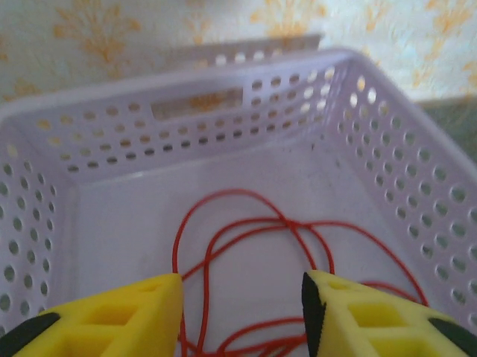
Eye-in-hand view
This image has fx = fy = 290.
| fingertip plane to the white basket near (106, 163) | 142mm. |
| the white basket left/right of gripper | Left. |
